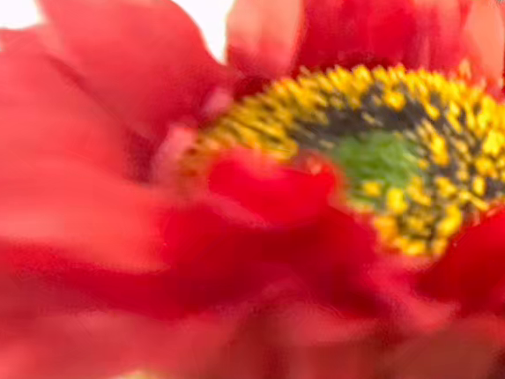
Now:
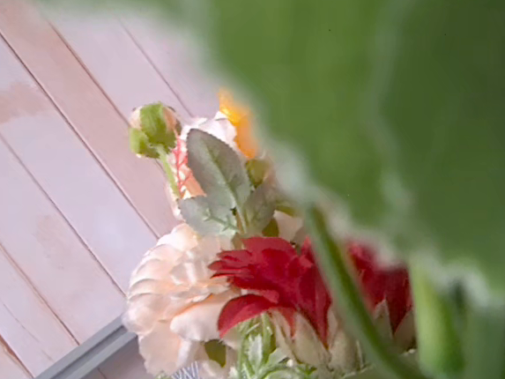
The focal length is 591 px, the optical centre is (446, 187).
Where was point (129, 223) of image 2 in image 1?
out of view
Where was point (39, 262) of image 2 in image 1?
out of view
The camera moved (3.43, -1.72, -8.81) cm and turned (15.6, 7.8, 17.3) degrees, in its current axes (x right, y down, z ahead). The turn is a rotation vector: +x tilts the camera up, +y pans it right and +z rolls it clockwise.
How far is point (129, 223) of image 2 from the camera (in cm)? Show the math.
Same point in image 1: out of view, so can't triangulate
Estimated depth ≈ 74.2 cm
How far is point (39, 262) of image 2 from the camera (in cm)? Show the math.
Same point in image 1: out of view, so can't triangulate
Estimated depth ≈ 68.6 cm
